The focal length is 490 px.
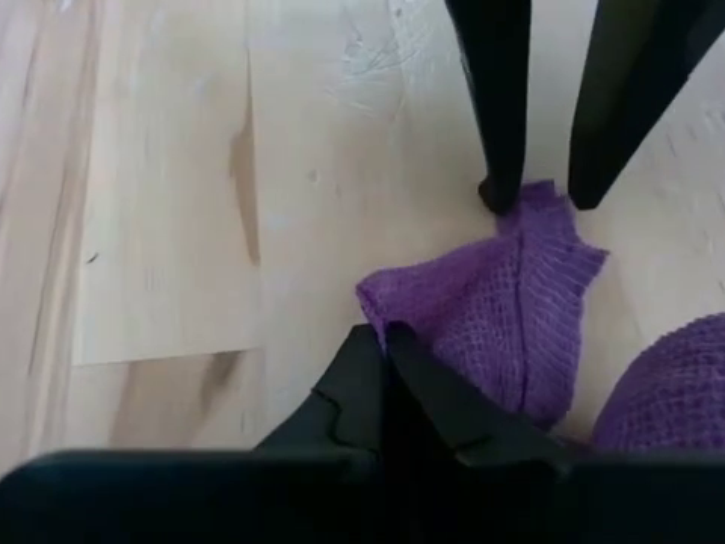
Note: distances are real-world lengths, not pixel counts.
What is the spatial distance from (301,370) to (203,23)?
0.348 feet

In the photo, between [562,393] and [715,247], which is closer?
[562,393]

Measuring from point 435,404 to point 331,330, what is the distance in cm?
4.5

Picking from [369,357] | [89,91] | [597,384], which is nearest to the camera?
[369,357]

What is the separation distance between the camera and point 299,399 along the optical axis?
0.105 metres

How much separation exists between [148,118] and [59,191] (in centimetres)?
3.0

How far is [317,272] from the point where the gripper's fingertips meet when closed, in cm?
2.4

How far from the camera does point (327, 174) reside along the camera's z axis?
125mm

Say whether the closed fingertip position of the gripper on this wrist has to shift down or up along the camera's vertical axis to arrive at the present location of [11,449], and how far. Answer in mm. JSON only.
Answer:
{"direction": "down", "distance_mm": 19}

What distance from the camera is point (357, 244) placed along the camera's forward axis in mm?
119

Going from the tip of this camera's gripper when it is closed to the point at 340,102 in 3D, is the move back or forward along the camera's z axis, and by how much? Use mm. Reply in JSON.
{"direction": "forward", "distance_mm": 23}

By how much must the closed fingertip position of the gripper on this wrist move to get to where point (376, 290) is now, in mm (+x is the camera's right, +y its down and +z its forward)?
(-1, -13, 2)

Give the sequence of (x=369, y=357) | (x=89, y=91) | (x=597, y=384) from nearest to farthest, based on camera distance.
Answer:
(x=369, y=357) → (x=597, y=384) → (x=89, y=91)

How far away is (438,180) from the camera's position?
0.415 ft

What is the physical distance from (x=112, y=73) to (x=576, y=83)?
13.1 centimetres

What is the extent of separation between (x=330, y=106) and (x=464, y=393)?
9.0 cm

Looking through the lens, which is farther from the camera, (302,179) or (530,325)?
(302,179)

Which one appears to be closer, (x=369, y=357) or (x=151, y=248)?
(x=369, y=357)

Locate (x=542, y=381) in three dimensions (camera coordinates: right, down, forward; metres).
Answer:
(0.036, 0.022, 0.100)

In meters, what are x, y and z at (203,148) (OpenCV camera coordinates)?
(-0.042, -0.032, 0.125)

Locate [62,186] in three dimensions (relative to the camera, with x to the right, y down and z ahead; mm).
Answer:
(-76, -22, 119)

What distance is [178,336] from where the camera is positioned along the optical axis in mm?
108

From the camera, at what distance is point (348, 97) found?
13.4 cm

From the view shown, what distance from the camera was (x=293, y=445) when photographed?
0.057 metres

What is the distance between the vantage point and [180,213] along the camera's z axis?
118 millimetres

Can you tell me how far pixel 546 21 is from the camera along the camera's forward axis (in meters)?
0.149
